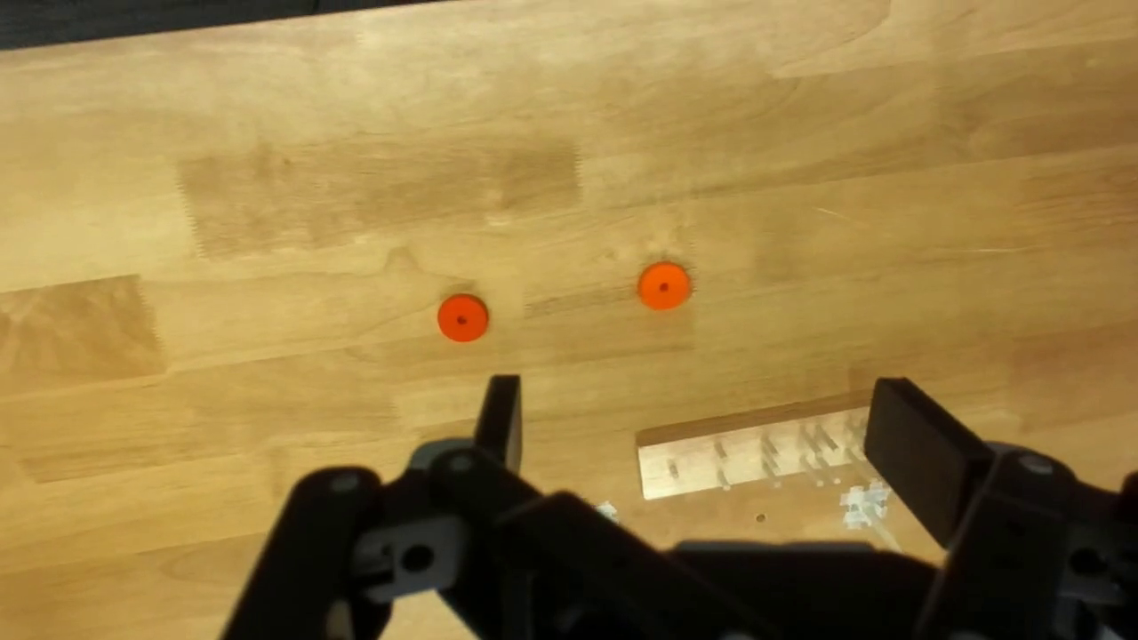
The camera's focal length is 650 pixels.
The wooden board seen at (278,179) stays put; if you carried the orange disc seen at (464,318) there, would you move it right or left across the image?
left
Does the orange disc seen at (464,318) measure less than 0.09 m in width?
yes
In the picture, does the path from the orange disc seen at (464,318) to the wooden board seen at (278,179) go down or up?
up
